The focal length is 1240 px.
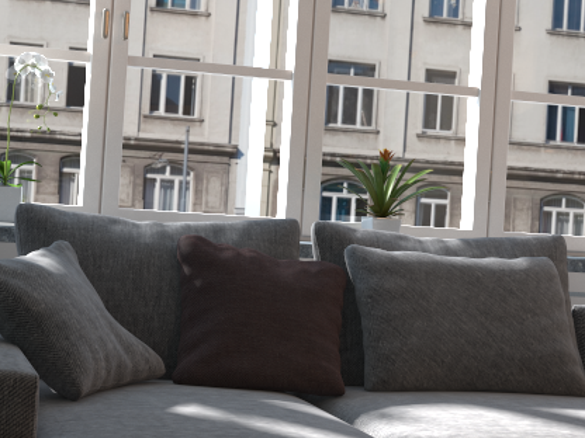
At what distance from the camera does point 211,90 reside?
190ft

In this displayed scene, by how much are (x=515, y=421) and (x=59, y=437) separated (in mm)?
1146

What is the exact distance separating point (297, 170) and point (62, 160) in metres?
55.5

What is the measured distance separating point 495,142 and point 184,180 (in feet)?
177

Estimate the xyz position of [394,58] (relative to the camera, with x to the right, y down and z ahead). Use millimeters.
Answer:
(4419, -7025, 54402)

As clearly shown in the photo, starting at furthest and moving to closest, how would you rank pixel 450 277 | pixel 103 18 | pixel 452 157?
1. pixel 452 157
2. pixel 103 18
3. pixel 450 277

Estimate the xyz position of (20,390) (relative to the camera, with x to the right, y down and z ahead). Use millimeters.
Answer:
(-532, 337, 2411)

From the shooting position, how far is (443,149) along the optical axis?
5381 cm

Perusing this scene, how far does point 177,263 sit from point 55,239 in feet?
1.12

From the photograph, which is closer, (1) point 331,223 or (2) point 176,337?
(2) point 176,337

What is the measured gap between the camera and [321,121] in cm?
424

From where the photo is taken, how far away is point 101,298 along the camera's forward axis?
10.8ft

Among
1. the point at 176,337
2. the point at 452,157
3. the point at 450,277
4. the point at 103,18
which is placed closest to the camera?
the point at 176,337

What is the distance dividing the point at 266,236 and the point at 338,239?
22cm

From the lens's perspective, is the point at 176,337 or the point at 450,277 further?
the point at 450,277

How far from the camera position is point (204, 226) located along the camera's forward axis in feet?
11.6

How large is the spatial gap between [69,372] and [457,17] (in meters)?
52.3

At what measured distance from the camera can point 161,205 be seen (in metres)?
58.1

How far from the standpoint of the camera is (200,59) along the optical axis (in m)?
58.0

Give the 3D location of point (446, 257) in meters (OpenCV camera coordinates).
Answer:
(0.44, 0.11, 3.62)

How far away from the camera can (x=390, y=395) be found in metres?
3.30

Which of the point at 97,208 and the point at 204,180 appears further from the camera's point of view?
the point at 204,180

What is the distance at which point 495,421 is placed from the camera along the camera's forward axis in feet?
9.86
